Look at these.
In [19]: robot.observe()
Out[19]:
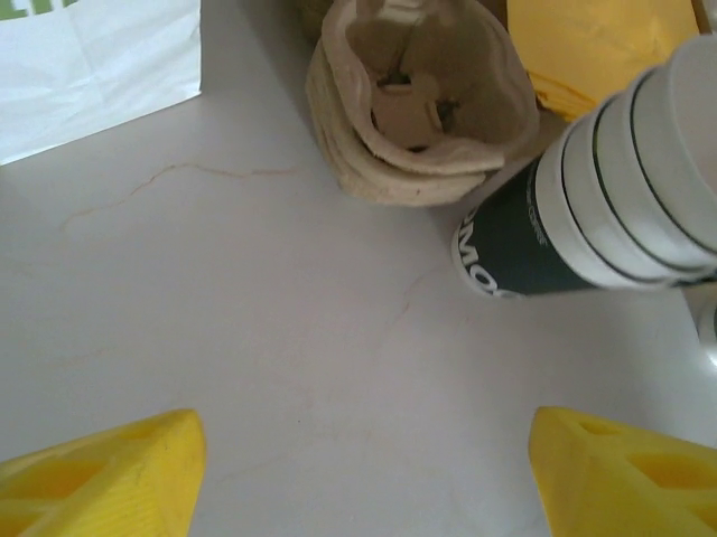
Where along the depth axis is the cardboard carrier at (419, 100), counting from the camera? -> around 26.1 cm
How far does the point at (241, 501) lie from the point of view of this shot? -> around 21.7 cm
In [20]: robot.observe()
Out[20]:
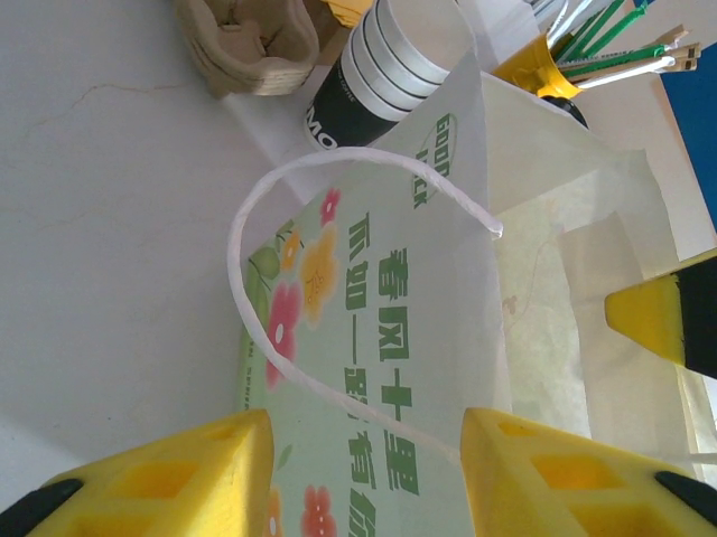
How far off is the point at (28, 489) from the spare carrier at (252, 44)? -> around 36.8 cm
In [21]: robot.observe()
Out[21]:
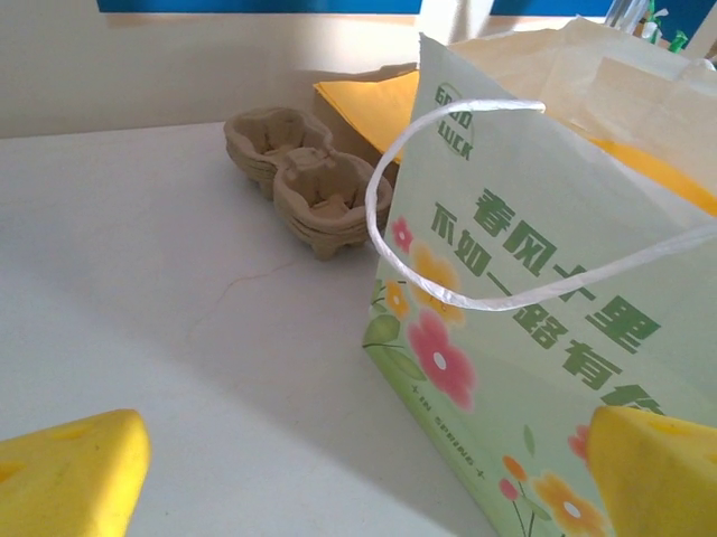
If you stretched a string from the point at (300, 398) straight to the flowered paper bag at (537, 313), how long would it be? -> around 21.7 cm
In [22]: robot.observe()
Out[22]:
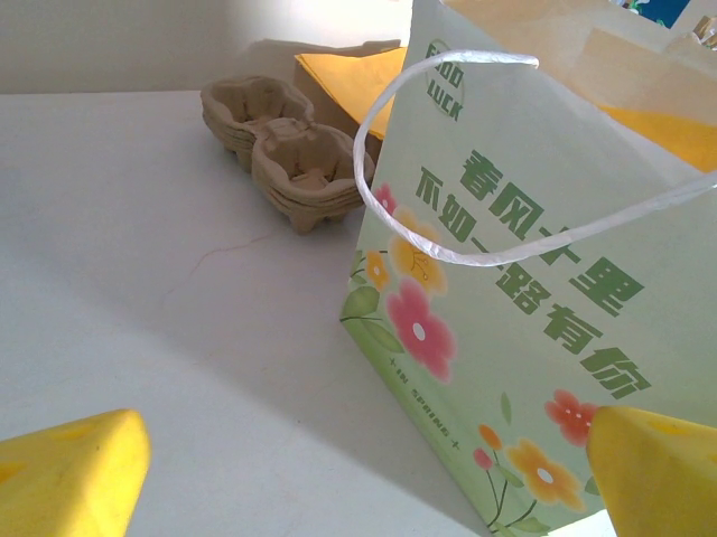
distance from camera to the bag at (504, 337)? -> around 21.2 cm
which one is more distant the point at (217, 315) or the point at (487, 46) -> the point at (217, 315)
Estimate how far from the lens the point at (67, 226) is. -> around 39.4 cm
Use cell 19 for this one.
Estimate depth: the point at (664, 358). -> around 33.9 cm
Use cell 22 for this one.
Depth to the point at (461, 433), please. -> around 28.1 cm
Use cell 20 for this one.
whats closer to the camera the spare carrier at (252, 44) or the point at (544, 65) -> the spare carrier at (252, 44)
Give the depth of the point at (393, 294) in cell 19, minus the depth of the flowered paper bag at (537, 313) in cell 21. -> 8.2 cm
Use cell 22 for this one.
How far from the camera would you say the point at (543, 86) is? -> around 15.1 cm
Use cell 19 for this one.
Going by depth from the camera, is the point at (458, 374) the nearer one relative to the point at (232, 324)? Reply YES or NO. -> NO
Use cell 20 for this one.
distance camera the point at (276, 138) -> around 41.3 cm
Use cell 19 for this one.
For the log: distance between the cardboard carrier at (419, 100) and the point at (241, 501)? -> around 23.9 cm
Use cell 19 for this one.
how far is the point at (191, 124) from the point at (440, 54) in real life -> around 14.8 cm
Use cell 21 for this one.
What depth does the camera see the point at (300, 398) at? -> around 34.7 cm
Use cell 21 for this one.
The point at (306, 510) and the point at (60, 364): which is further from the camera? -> the point at (60, 364)
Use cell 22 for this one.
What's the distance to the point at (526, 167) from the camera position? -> around 16.8 cm
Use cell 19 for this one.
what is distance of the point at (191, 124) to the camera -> around 25.3 cm
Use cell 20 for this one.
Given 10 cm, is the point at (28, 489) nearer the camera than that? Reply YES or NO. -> NO
